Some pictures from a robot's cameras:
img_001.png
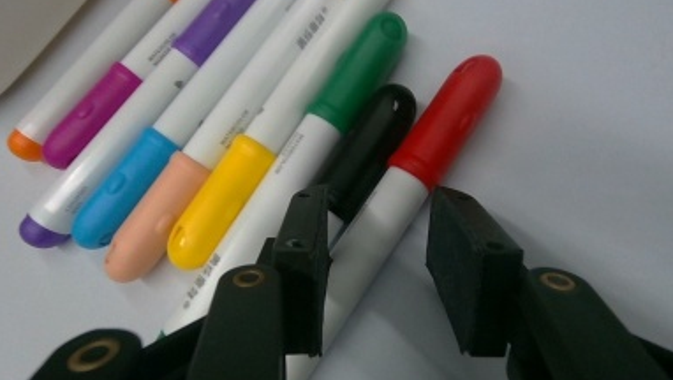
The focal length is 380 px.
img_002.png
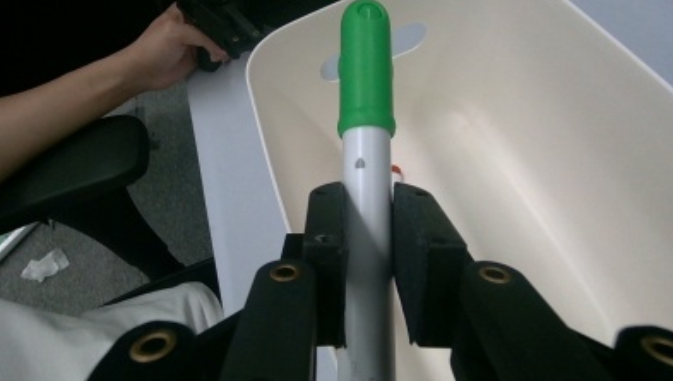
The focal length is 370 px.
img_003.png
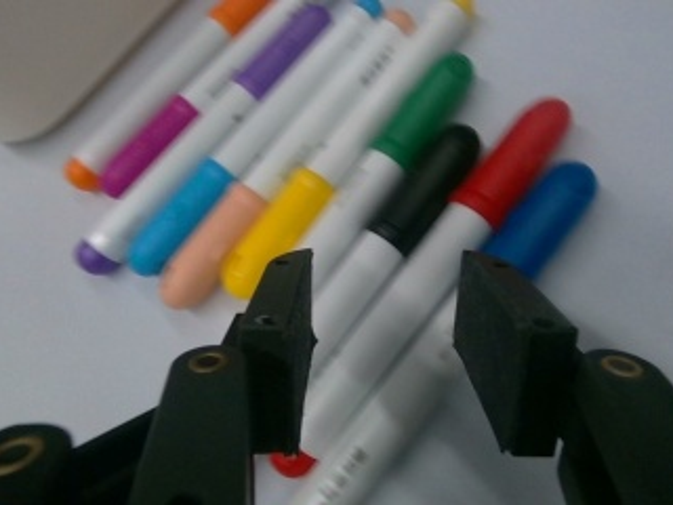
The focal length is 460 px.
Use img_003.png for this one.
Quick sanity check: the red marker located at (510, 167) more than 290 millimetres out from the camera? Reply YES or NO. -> NO
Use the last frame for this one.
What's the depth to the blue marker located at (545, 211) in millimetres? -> Maybe 132 millimetres.
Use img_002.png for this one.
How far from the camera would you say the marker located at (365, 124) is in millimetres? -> 99 millimetres or so.
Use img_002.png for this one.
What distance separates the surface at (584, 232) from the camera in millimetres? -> Approximately 263 millimetres.
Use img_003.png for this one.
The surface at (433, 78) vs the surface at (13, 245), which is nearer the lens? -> The nearer one is the surface at (433, 78).
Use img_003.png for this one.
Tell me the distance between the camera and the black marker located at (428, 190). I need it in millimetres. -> Looks like 143 millimetres.
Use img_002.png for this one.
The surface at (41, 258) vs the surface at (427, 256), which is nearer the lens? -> That's the surface at (427, 256).
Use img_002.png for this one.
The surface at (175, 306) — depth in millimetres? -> Roughly 409 millimetres from the viewpoint.
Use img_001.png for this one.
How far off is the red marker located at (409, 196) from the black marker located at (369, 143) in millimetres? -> It comes to 21 millimetres.
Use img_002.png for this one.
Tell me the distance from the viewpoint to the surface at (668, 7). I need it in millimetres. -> 362 millimetres or so.
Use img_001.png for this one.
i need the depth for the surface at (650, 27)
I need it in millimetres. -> The surface at (650, 27) sits about 126 millimetres away.
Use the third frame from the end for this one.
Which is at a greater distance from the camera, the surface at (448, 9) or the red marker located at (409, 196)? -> The farther one is the surface at (448, 9).
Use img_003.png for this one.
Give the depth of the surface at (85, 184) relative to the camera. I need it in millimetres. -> Approximately 185 millimetres.
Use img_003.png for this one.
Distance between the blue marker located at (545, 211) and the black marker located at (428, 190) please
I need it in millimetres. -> Looks like 35 millimetres.
